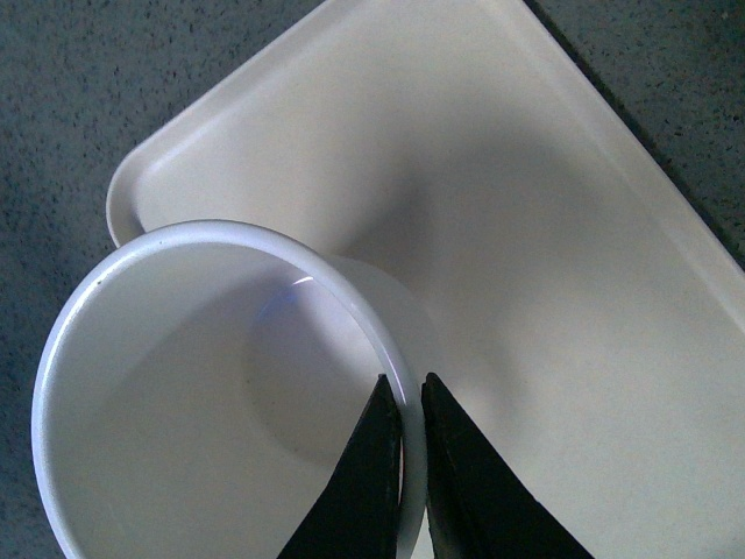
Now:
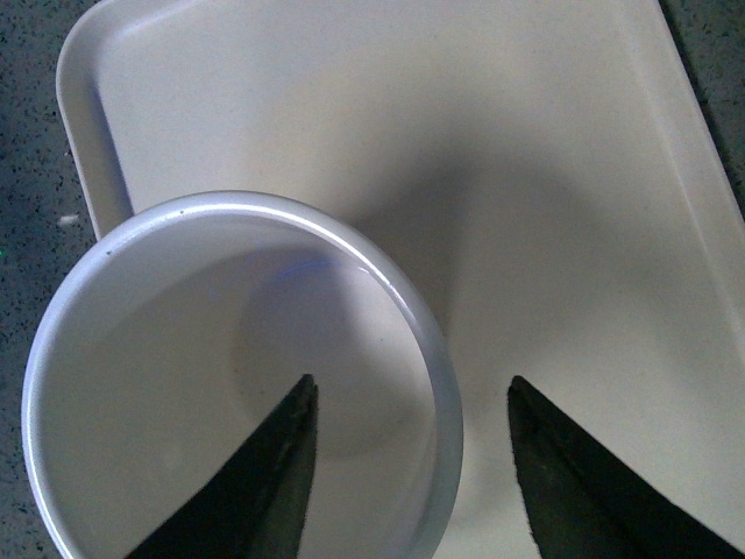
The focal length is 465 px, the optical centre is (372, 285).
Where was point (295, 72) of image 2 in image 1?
[291, 165]
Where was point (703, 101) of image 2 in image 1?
[614, 106]
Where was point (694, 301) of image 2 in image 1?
[655, 260]
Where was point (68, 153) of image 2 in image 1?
hidden
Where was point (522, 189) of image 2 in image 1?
[492, 208]
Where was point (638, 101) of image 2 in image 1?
[563, 119]
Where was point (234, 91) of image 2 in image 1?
[247, 191]
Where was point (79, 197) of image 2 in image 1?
hidden
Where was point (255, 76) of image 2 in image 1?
[260, 175]
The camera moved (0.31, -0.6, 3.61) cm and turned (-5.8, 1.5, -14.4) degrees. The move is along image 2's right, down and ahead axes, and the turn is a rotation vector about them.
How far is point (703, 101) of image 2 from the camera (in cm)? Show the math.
In image 1: (614, 106)
Lens distortion: small
With the camera's turn undone = (614, 106) rotated by (5.8, -1.5, 14.4) degrees = (651, 121)
Disparity in x = 651 - 703 = -52 px
Pixels from centre = 651 - 372 = 279 px
Depth = (focal length * move right - pixels from centre * move ahead) / disparity = (465 * 0.31 - 279 * 3.61) / (-52) = (144.15 - 1007.19) / (-52) = -863.04 / (-52) = 16.6 cm
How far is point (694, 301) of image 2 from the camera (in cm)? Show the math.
In image 1: (655, 260)
Lens distortion: small
With the camera's turn undone = (655, 260) rotated by (5.8, -1.5, 14.4) degrees = (643, 283)
Disparity in x = 643 - 694 = -51 px
Pixels from centre = 643 - 372 = 271 px
Depth = (focal length * move right - pixels from centre * move ahead) / disparity = (465 * 0.31 - 271 * 3.61) / (-51) = (144.15 - 978.31) / (-51) = -834.16 / (-51) = 16.4 cm
